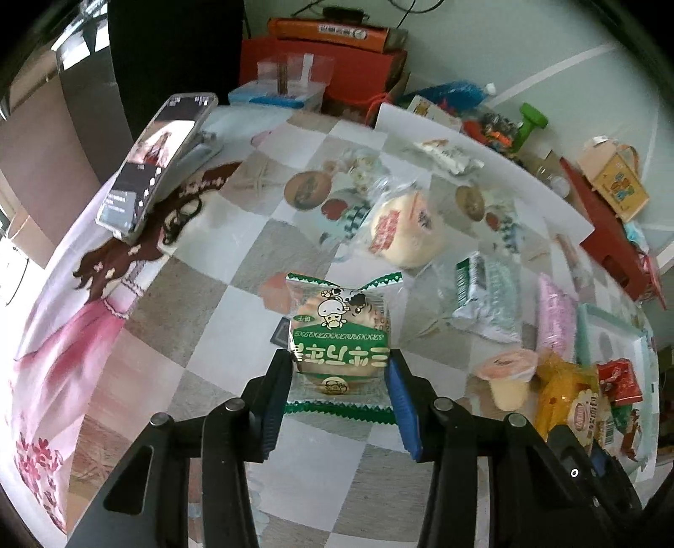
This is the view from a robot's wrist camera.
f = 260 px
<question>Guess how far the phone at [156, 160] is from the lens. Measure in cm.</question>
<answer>17.6</answer>
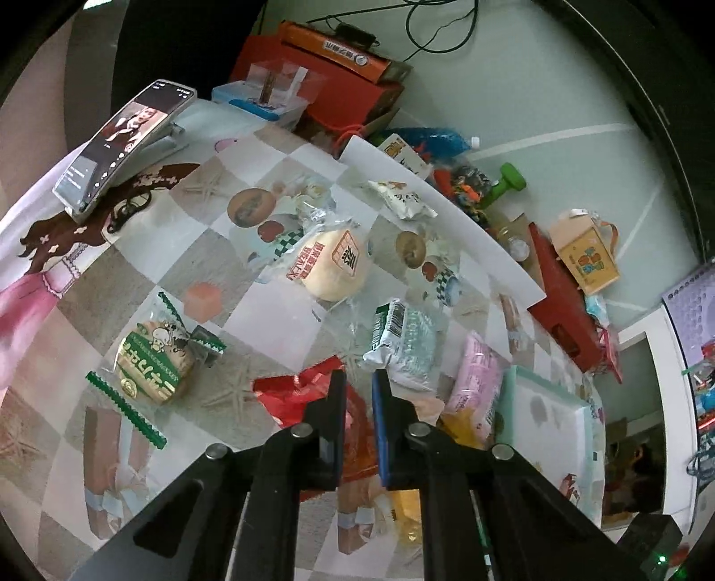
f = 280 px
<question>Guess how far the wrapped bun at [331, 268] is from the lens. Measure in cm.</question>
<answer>18.9</answer>
